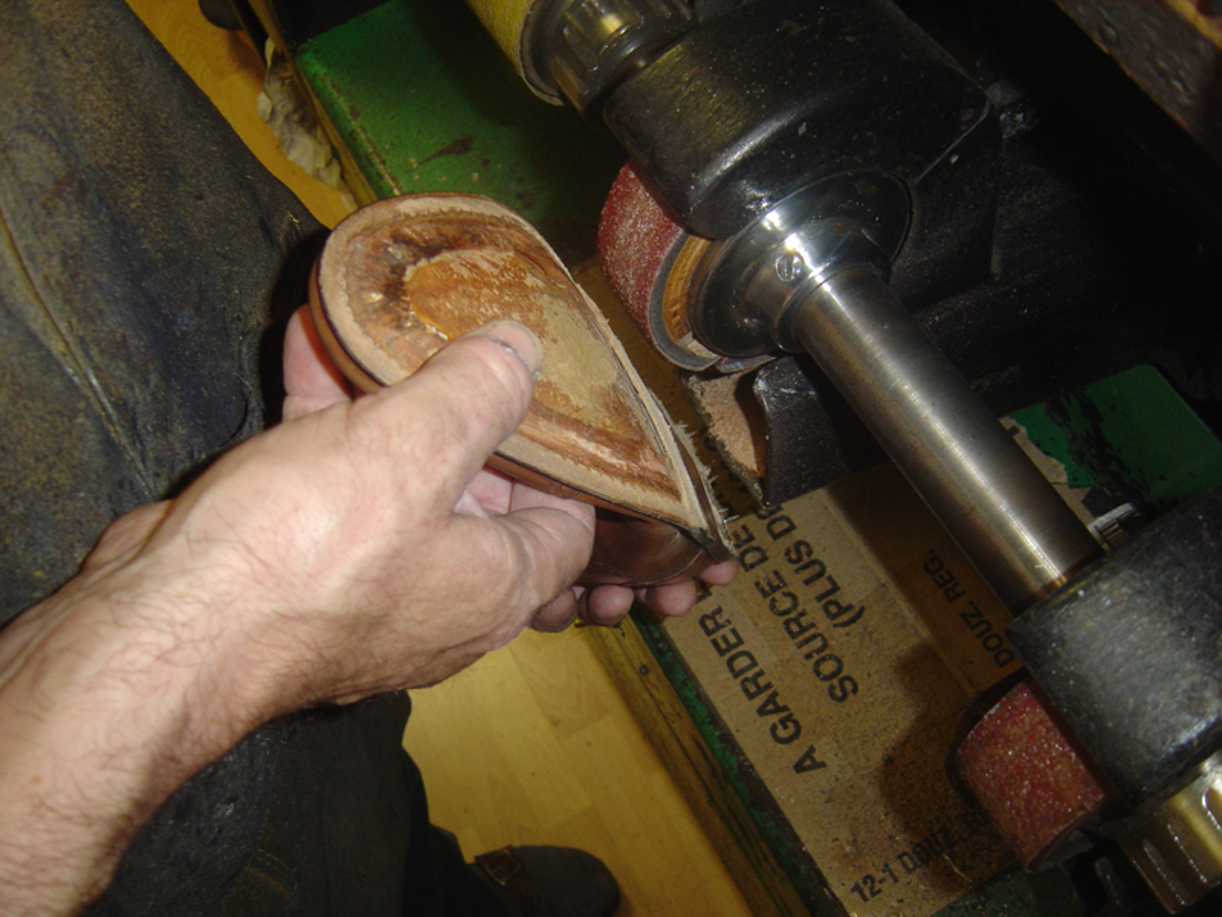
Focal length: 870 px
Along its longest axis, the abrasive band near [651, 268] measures 8 centimeters.
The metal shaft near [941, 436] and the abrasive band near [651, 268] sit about 12 centimeters from each other.
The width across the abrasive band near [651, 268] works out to 4 centimeters.
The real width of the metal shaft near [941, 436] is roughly 4 centimeters.
